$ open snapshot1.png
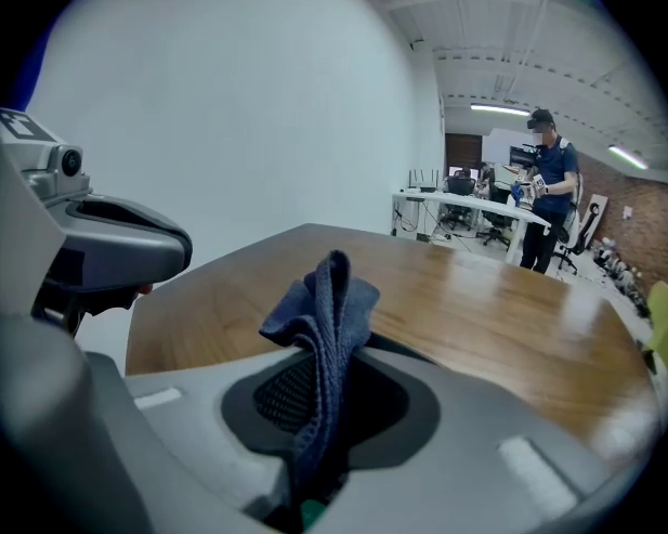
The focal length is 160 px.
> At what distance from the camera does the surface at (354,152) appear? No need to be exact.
0.73 m
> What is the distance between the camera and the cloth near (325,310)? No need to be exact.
0.10 m
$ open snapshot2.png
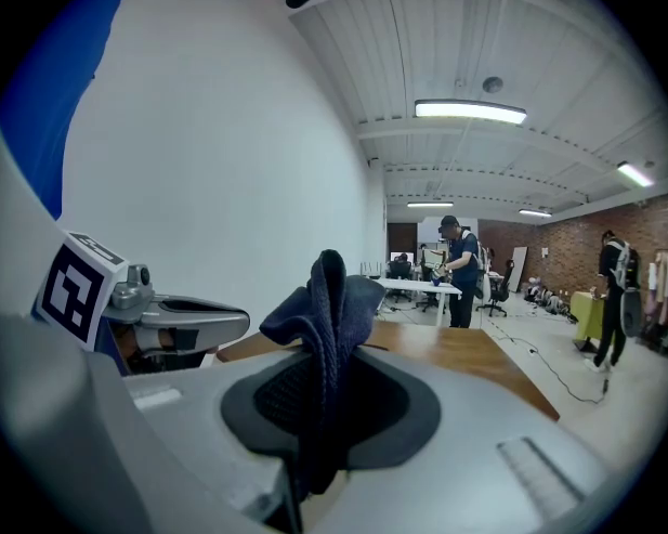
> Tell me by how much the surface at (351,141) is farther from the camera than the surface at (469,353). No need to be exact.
1.12 m
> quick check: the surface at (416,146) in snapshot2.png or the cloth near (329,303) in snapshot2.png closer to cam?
the cloth near (329,303) in snapshot2.png
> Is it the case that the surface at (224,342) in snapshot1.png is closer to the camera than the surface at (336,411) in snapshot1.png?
no
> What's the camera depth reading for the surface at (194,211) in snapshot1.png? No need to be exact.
0.35 m
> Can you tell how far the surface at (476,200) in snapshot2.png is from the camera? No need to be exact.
2.77 m
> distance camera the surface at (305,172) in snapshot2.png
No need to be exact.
0.94 m
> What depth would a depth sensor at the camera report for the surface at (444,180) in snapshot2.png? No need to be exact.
2.50 m
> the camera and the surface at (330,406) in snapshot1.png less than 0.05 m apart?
no
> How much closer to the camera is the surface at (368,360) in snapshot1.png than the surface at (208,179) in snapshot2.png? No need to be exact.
0.35 m
